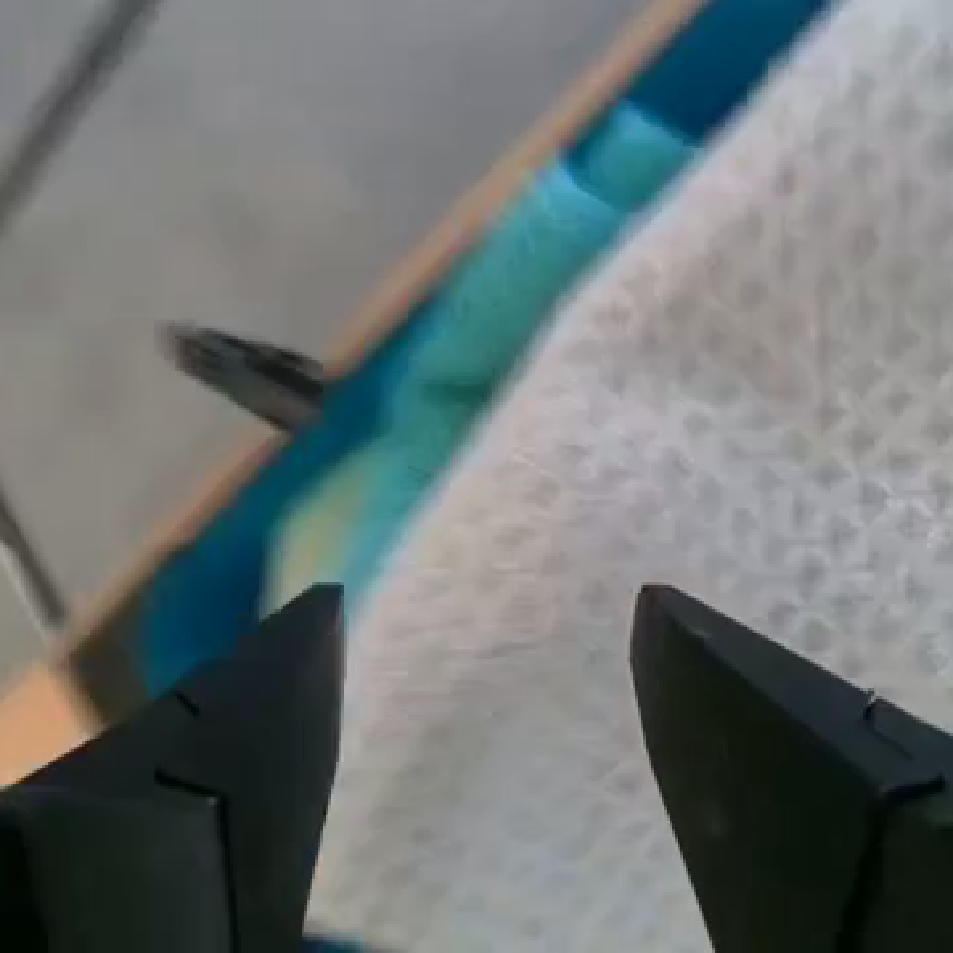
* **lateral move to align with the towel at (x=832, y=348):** 5.8 centimeters to the right
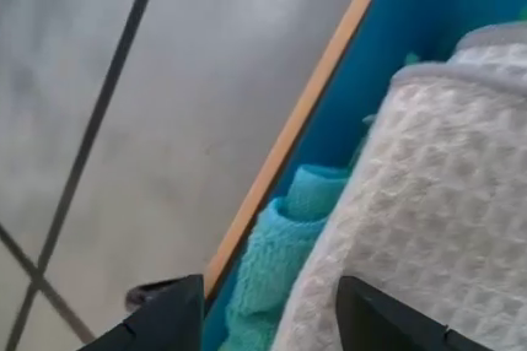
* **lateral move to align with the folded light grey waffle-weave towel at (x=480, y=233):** 5.7 centimeters to the right
